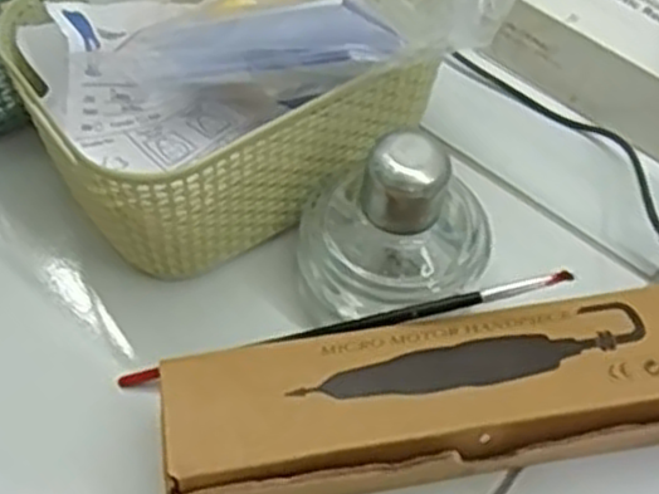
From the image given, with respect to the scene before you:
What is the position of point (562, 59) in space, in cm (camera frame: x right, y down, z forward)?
(11.1, -8.9, 42.8)

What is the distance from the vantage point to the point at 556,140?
43.3 cm

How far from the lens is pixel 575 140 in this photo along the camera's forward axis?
0.432 meters

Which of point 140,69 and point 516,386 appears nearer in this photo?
point 516,386

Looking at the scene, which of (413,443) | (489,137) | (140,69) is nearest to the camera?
(413,443)

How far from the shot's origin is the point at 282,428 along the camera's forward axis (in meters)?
0.309

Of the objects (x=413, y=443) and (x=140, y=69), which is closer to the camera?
(x=413, y=443)

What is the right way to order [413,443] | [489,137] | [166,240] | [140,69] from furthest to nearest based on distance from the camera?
[489,137]
[140,69]
[166,240]
[413,443]

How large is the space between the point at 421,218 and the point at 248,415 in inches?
3.70

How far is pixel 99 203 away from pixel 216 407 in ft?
0.280

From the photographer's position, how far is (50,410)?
1.140ft

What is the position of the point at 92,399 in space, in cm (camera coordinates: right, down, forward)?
(-9.1, 5.8, 35.2)

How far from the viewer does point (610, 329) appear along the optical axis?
33.3 centimetres

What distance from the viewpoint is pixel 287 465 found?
303 millimetres

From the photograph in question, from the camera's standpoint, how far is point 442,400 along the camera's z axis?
1.034 ft

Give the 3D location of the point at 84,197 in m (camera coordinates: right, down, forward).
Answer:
(-0.090, -0.018, 0.336)

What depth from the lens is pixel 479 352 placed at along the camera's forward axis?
1.073 feet

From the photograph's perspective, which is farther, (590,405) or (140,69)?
(140,69)

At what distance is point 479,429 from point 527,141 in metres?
0.172

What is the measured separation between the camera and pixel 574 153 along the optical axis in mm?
434

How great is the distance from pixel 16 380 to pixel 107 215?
0.248 ft

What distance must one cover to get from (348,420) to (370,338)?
1.30 inches

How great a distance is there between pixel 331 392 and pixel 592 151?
19.6cm
